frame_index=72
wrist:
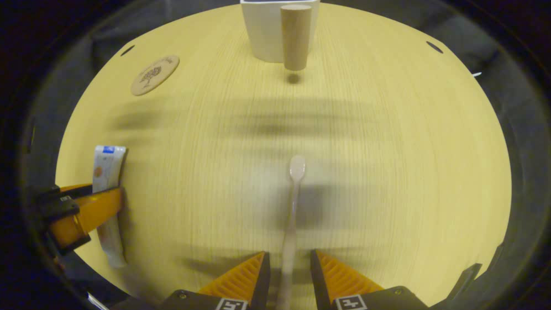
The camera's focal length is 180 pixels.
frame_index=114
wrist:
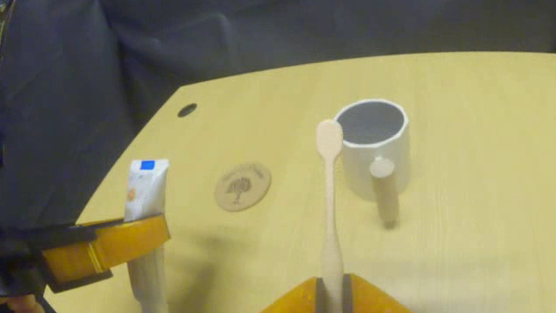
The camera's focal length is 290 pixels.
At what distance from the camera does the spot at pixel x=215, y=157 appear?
Around 485 mm
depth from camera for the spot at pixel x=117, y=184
Around 531 mm
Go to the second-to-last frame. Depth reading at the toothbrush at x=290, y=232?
Around 130 mm
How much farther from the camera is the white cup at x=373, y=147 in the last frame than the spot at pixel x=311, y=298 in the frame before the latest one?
140 mm
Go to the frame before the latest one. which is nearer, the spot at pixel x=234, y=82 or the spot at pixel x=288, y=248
The spot at pixel x=288, y=248
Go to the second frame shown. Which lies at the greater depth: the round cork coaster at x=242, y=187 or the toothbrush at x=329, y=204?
The round cork coaster
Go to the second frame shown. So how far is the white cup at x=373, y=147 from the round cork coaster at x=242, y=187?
Around 215 mm
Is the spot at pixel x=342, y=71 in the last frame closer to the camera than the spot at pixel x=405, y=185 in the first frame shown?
No
